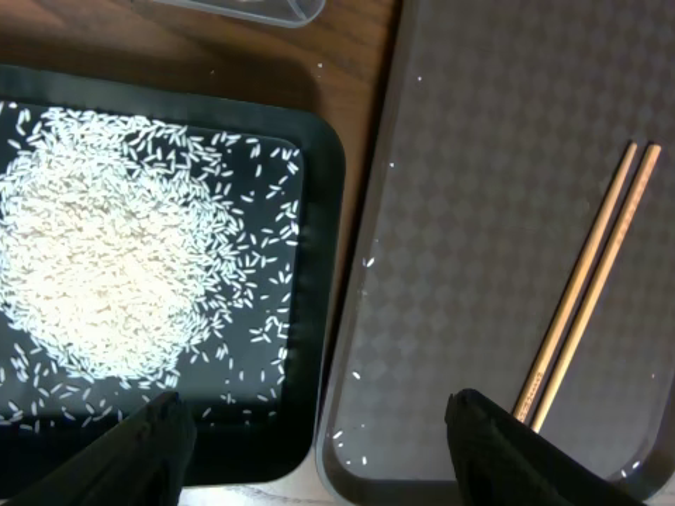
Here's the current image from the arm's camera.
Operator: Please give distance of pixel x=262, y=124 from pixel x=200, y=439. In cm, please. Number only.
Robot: 17.6
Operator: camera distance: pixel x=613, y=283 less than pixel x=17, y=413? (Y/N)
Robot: N
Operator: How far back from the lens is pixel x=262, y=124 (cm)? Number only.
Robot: 23.3
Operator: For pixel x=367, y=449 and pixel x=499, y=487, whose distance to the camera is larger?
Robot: pixel x=367, y=449
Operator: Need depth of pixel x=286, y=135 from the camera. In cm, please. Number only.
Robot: 24.3
